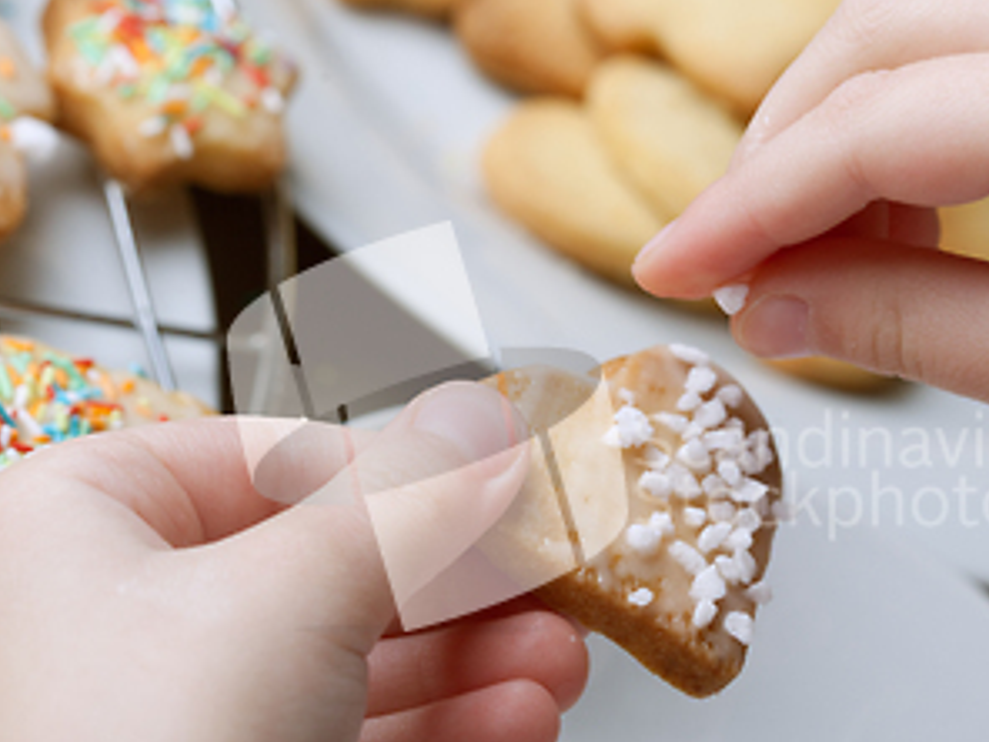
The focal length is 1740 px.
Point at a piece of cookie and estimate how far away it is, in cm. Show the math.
Pixel: (653, 509)
Edges: (609, 362), (710, 693)
Size in the image = sqrt((710 - 609)**2 + (693 - 362)**2) = 346 px
Actual size ~ 5.2 cm
Distance = focal length * actual size / size in the image = 1740 * 5.2 / 346 = 26.2 cm
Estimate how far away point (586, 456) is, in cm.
25.7
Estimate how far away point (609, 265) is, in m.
0.371
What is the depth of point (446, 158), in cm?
39.5
